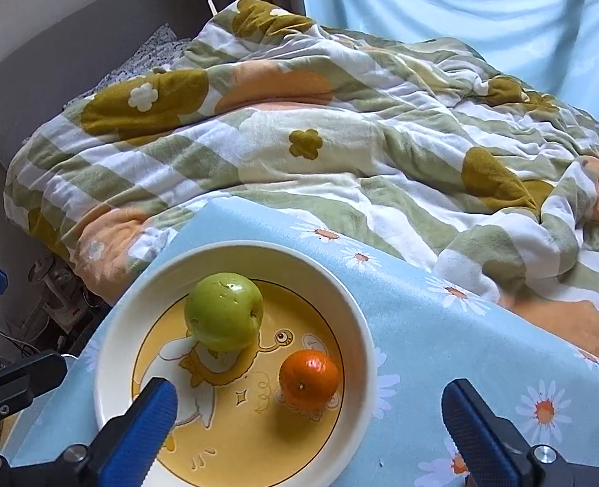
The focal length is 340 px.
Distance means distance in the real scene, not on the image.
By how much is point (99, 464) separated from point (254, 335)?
160 mm

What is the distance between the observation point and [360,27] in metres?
1.202

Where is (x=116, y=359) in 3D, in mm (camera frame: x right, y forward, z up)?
(-142, 218, -84)

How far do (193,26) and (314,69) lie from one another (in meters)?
0.895

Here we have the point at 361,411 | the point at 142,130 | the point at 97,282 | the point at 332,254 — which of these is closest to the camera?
the point at 361,411

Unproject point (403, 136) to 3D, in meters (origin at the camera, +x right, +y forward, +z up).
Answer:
(0.196, 0.601, 0.209)

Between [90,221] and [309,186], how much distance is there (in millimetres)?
479

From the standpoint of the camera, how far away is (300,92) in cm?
72.0

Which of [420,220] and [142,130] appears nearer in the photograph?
[420,220]

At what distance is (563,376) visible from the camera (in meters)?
0.190

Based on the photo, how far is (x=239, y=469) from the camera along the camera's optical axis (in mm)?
180

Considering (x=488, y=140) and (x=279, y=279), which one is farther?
(x=488, y=140)

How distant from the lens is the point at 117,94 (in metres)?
0.692

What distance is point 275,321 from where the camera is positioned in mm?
244

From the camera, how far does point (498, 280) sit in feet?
1.268

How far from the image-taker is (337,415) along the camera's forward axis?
195 mm

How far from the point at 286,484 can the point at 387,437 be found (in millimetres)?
74

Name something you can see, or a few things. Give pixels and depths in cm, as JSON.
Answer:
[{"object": "tangerine", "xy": [308, 379], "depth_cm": 18.7}, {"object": "table", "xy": [551, 354], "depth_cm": 20.3}, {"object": "green apple", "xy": [224, 311], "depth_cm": 20.4}, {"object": "plate", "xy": [360, 354], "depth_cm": 19.7}]
